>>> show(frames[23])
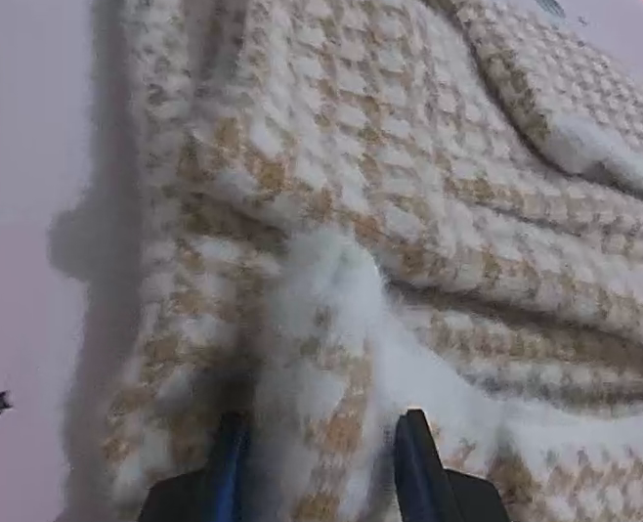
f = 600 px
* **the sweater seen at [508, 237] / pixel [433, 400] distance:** 2.1 in
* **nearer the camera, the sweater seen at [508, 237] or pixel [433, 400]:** Pixel [433, 400]
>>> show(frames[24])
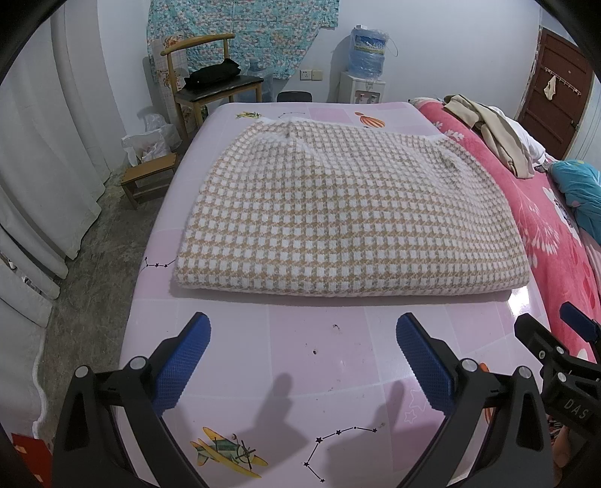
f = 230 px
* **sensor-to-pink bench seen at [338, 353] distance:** 7.7 in
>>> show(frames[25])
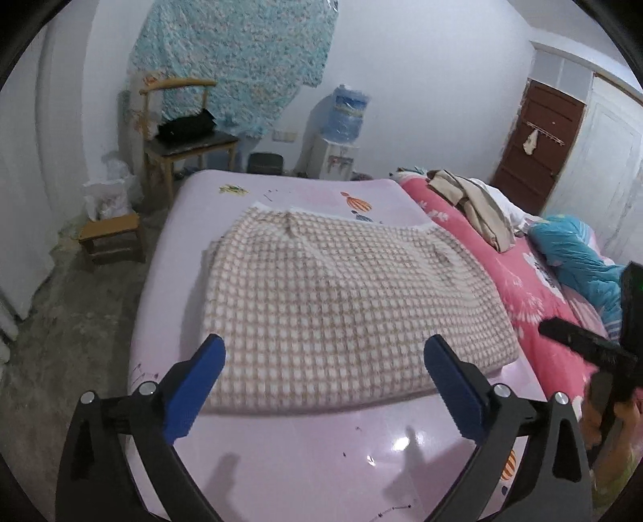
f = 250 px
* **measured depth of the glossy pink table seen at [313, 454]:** 7.3 in
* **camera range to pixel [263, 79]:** 48.5 in
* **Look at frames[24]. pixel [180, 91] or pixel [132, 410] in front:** Pixel [132, 410]
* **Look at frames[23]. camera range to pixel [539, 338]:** 6.5 in
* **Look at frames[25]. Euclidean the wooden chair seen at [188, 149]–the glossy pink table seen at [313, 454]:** 42.7 in
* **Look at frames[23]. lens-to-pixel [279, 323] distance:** 4.8 in
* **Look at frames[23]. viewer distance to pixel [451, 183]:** 6.6 in
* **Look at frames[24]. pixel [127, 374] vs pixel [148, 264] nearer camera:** Pixel [127, 374]
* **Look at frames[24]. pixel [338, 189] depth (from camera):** 9.0 in
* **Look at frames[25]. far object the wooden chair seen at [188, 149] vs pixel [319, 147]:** Pixel [319, 147]
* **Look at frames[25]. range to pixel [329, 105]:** 58.1 in
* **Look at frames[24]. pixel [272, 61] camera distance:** 47.3 in
